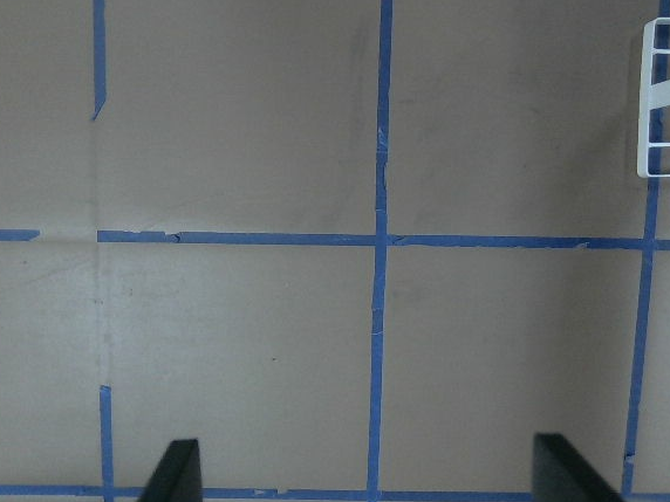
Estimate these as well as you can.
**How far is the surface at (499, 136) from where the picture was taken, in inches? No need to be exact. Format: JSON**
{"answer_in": 19}

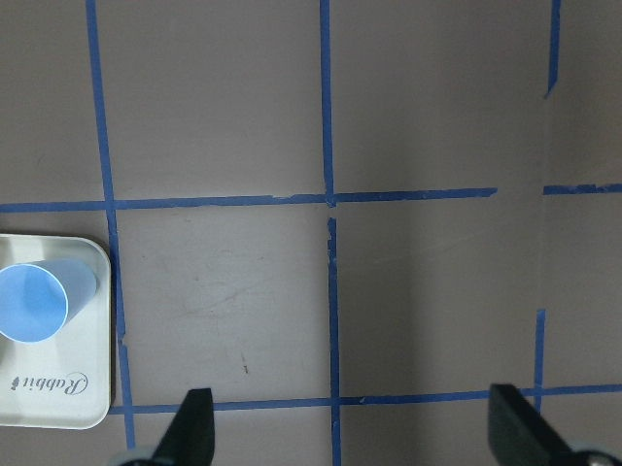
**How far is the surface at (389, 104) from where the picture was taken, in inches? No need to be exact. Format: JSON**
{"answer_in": 19}

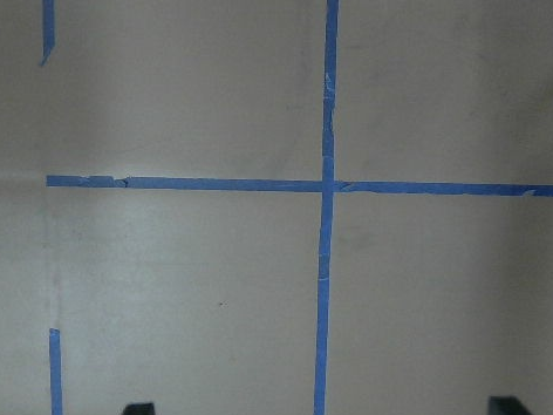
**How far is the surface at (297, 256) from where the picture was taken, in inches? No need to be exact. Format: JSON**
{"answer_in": 19}

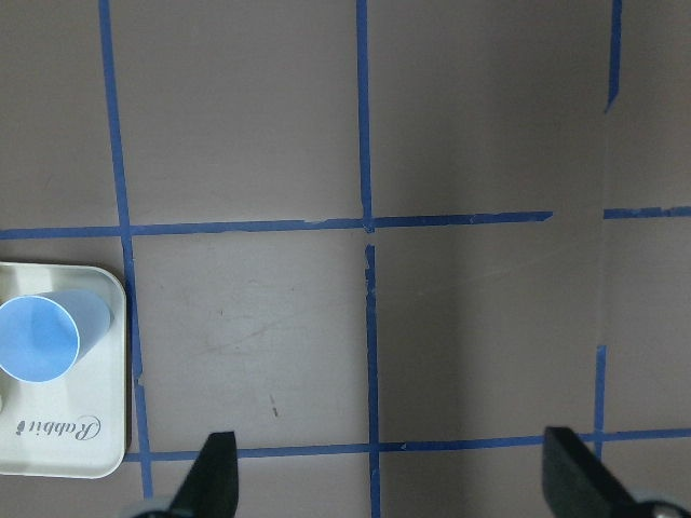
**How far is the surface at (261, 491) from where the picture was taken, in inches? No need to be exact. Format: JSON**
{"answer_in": 21}

